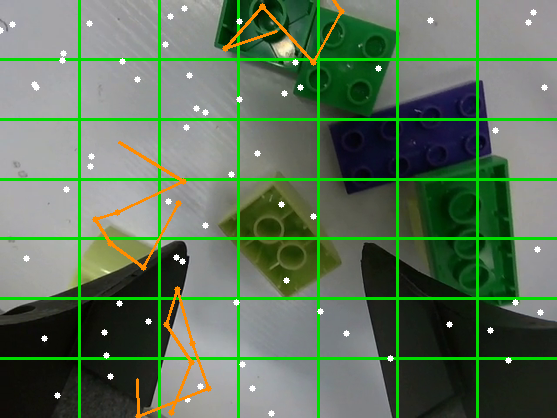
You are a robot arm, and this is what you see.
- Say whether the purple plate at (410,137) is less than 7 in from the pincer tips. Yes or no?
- yes
